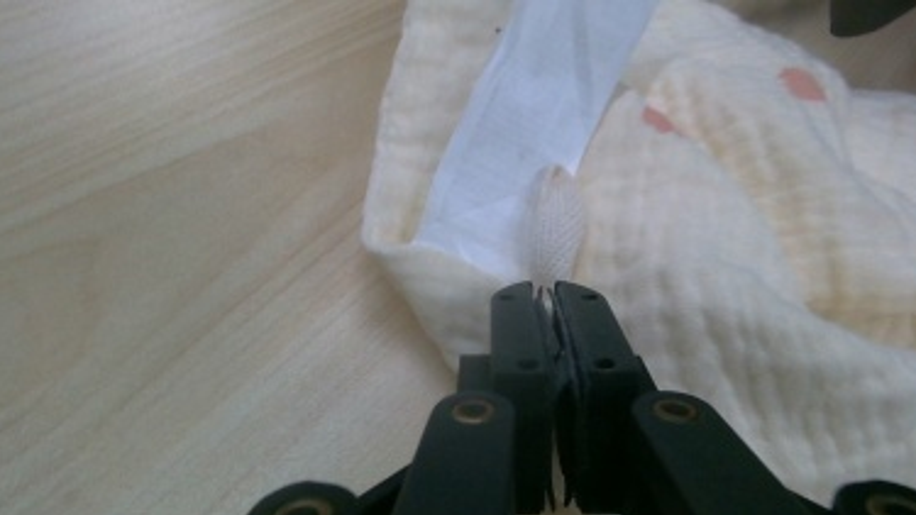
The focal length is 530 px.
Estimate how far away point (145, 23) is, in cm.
14.5
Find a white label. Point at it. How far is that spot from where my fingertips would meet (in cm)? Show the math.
Where the fingertips would meet: pixel (538, 328), depth ≈ 11.4 cm
White label: pixel (531, 115), depth ≈ 13.4 cm
Forward = object depth − fingertip depth = 13.4 − 11.4 = 2.0 cm
Right of the fingertips ≈ 0.0 cm
Down from the fingertips ≈ -5.2 cm
Straight-line distance = √(forward² + right² + down²) = √(2.0² + 0.0² + (-5.2)²) = 5.6 cm
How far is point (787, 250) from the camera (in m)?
0.135
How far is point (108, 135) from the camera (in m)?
0.128
